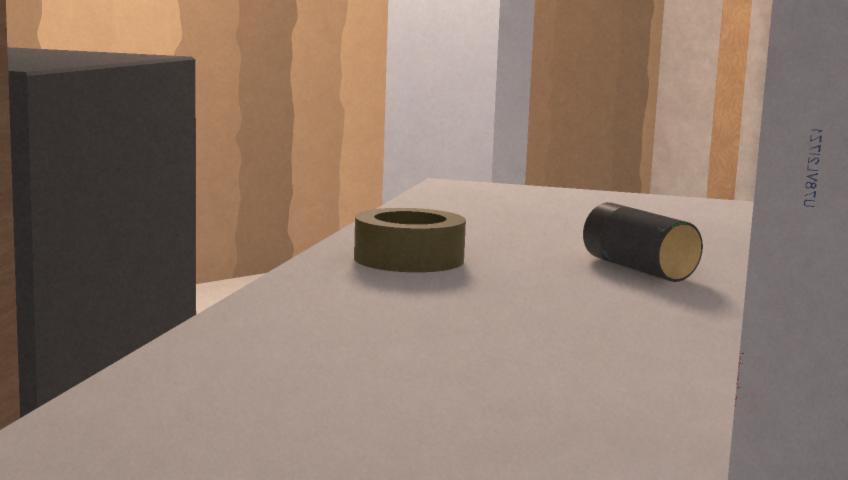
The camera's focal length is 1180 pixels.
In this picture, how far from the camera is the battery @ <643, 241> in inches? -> 19.6 inches
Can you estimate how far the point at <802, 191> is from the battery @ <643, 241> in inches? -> 10.5 inches
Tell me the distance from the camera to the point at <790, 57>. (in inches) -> 9.1 inches
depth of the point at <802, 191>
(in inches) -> 9.2 inches
